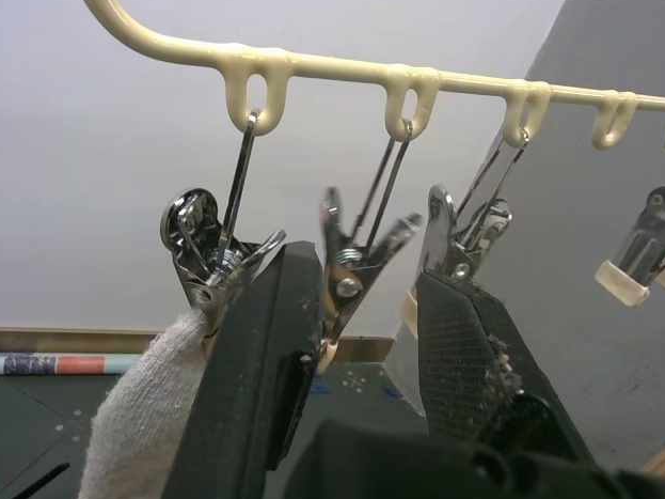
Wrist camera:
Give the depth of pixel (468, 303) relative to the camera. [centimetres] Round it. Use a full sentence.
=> The camera is separated from pixel (468, 303) by 8 cm.
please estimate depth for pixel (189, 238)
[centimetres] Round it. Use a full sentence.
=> Pixel (189, 238) lies at roughly 12 cm from the camera.
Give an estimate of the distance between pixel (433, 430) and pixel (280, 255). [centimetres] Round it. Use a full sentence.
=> In the real scene, pixel (433, 430) and pixel (280, 255) are separated by 5 cm, point to point.
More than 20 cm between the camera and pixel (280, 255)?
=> nope
